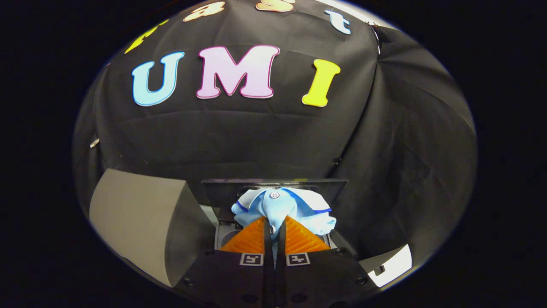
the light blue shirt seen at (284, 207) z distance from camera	14 cm.
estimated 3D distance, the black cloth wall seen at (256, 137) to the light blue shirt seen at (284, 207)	59 cm.
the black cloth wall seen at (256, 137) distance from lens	70 cm.
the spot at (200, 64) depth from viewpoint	38 cm.
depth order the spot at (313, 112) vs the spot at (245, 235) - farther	The spot at (313, 112).
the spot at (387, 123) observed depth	56 cm.
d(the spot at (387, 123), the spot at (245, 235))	83 cm.
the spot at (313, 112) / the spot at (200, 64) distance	61 cm.
